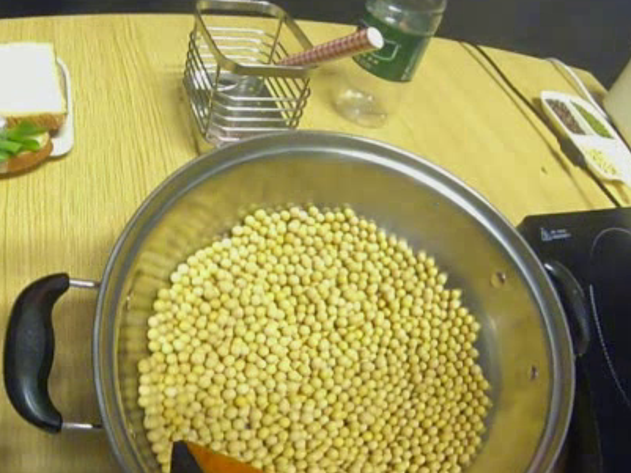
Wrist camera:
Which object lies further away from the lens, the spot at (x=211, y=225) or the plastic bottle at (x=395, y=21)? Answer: the plastic bottle at (x=395, y=21)
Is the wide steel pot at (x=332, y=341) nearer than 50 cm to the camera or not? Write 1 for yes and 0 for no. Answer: 1
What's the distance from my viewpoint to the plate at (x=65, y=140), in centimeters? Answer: 31.8 cm
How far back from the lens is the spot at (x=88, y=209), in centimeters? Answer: 30.2 cm
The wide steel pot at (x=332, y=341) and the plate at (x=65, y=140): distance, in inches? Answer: 9.5 in
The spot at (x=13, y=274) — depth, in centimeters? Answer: 25.4 cm
